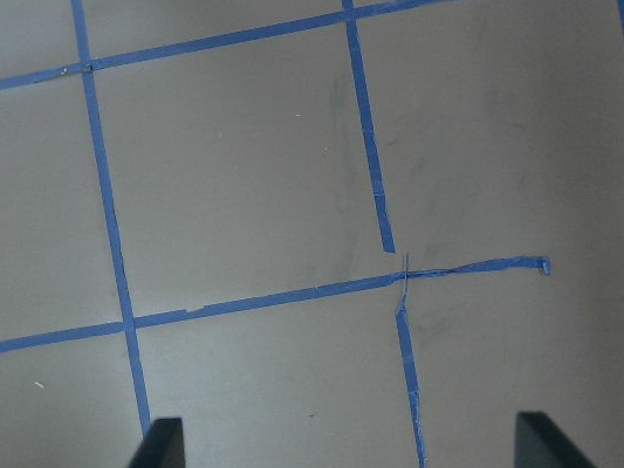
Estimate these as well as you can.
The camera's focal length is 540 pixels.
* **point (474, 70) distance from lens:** 18.5 inches.
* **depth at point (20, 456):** 19.4 inches.
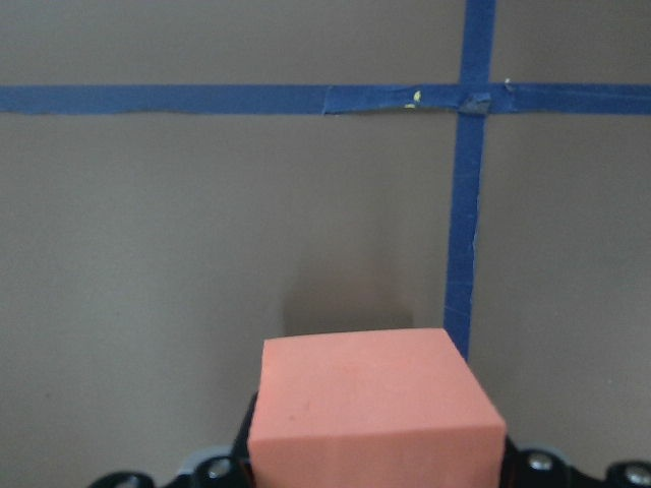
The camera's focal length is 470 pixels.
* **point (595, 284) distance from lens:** 6.6 inches.
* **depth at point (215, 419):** 7.1 inches.
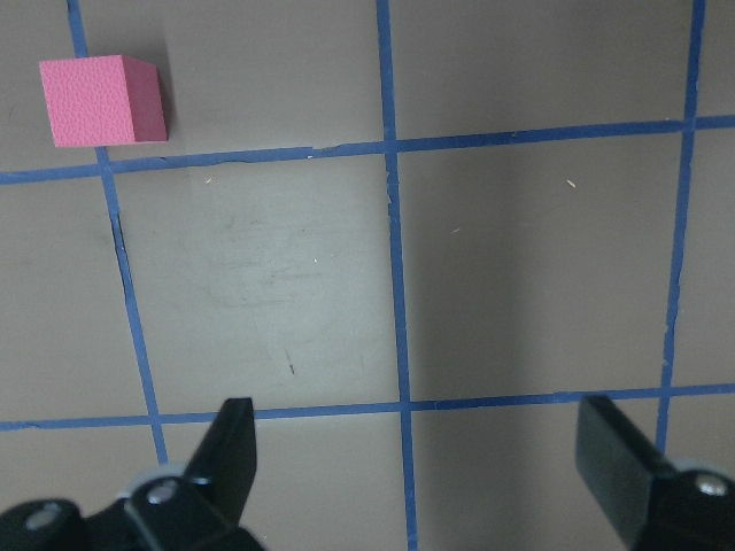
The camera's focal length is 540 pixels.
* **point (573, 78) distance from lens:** 16.3 inches.
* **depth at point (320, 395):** 19.5 inches.
